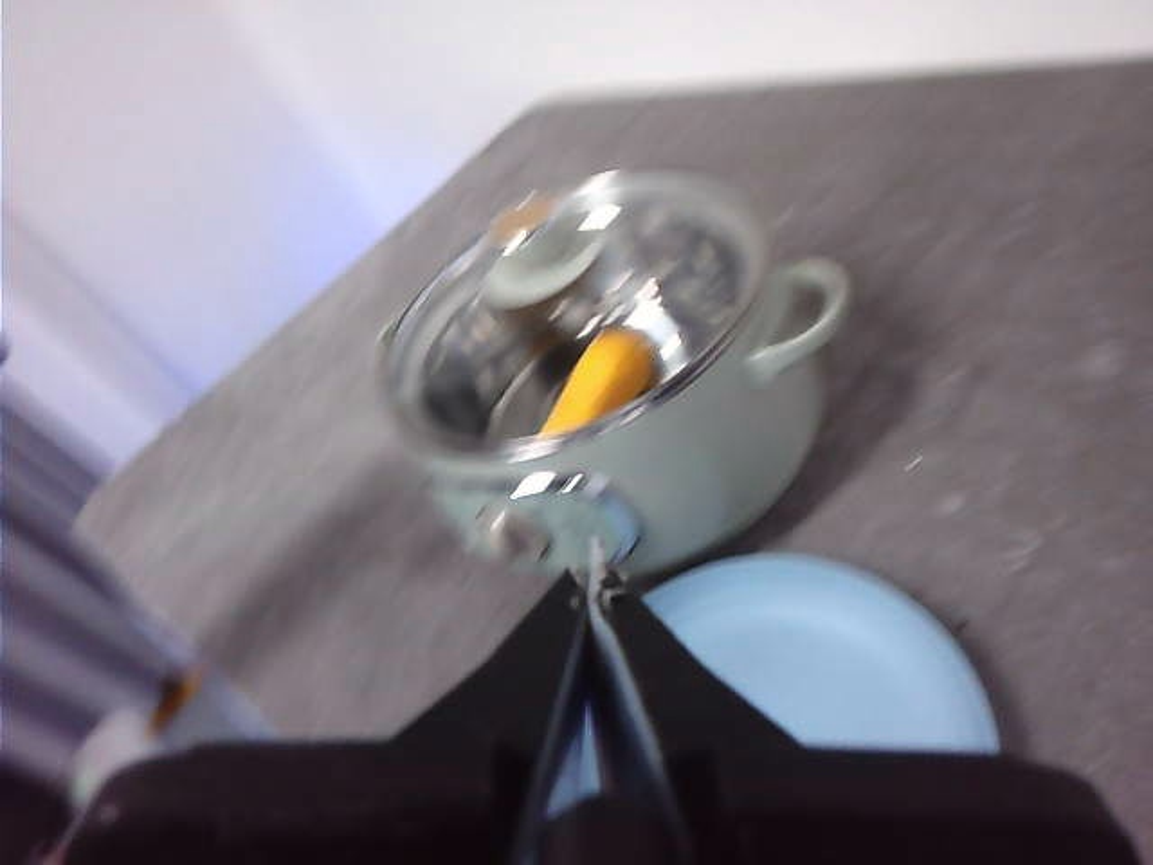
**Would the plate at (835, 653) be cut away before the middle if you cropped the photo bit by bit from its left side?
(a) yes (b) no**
(b)

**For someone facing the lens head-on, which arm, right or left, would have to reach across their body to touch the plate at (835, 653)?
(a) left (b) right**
(b)

